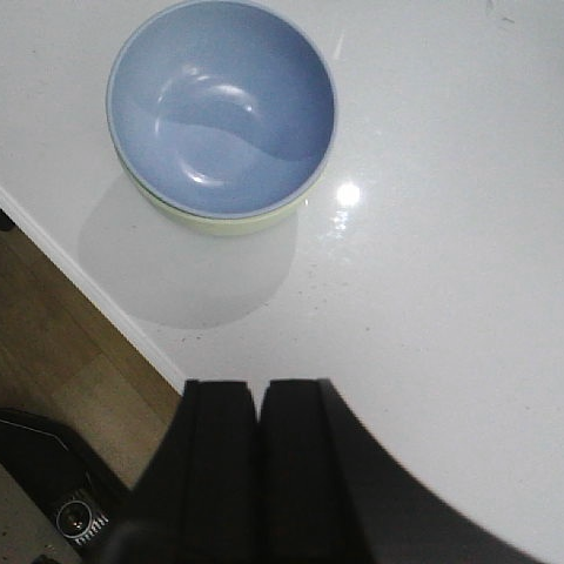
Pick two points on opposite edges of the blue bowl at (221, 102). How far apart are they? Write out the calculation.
Actual size ~ 13.3 cm
Opposite edges: (107, 109), (334, 109)
Size in the image = 334 - 107 = 227 px
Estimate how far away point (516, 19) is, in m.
0.479
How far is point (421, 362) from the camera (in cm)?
36.0
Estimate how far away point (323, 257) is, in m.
0.384
